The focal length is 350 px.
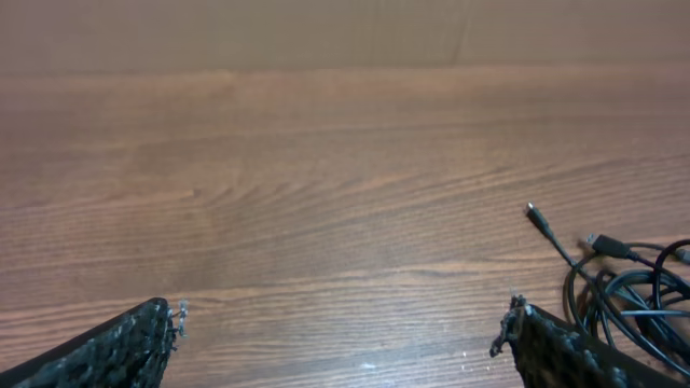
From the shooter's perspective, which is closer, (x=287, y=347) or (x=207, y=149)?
(x=287, y=347)

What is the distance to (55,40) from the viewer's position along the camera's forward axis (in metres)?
0.479

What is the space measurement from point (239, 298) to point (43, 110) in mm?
402

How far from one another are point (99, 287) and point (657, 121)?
2.430ft

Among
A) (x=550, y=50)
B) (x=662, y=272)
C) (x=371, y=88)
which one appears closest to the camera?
(x=662, y=272)

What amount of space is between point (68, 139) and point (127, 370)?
465mm

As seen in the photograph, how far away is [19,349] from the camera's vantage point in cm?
26.6

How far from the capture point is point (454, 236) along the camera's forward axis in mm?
359

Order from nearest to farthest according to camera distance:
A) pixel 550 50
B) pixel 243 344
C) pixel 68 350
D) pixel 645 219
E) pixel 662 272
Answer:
pixel 68 350 < pixel 243 344 < pixel 662 272 < pixel 645 219 < pixel 550 50

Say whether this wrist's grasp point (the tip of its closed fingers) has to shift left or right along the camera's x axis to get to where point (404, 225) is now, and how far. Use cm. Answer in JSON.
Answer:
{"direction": "right", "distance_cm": 6.2}

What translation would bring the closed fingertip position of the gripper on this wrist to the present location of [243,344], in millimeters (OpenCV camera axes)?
(-81, 85, 182)

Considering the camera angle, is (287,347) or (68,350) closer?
(68,350)

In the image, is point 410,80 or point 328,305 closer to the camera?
point 328,305

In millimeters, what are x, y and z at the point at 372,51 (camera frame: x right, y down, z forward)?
(42, -231, 561)

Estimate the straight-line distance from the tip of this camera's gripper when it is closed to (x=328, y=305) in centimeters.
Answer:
21.7

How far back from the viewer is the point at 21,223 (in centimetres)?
34.1

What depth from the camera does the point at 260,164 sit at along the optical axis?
41.3 cm

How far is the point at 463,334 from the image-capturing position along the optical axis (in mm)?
292

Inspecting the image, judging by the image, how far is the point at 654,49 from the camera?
0.646 m

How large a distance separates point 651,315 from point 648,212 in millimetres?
154

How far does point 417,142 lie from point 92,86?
1.546 feet

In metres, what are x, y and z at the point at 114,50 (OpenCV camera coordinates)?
(-0.334, -0.209, 0.500)

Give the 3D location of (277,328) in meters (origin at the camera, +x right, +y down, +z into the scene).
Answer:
(-0.056, 0.110, 0.287)

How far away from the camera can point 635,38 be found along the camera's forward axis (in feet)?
2.041

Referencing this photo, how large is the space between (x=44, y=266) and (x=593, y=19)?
0.821 m

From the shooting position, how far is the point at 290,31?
1.708 feet

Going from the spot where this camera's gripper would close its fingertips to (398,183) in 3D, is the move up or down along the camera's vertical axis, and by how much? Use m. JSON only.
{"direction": "up", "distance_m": 0.046}
